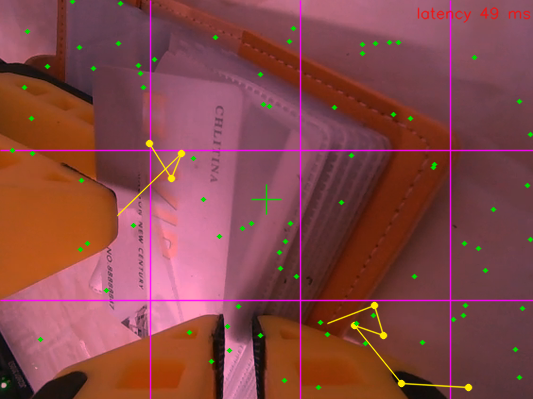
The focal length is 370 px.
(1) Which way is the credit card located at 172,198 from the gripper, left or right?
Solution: left
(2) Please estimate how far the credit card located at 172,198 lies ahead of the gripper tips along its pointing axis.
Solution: 0.7 inches
